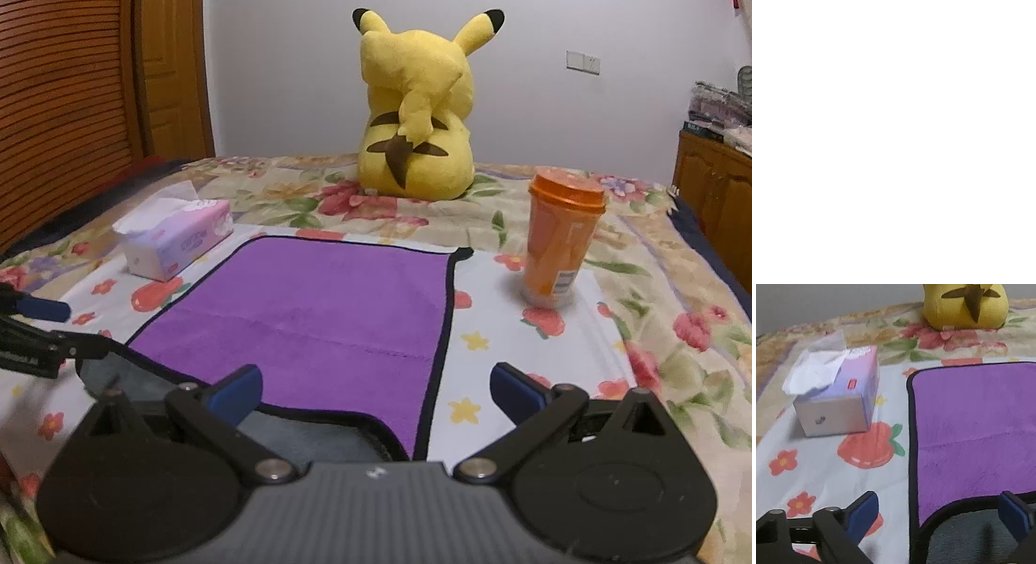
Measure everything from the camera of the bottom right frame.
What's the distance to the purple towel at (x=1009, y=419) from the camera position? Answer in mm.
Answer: It's 291 millimetres away.
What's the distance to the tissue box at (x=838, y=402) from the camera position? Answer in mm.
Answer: It's 294 millimetres away.
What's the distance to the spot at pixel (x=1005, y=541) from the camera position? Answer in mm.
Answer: It's 156 millimetres away.
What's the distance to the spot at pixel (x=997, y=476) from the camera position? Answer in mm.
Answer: It's 229 millimetres away.
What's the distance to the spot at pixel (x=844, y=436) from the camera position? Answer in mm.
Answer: It's 320 millimetres away.
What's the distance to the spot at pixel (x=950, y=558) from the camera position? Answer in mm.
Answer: It's 153 millimetres away.
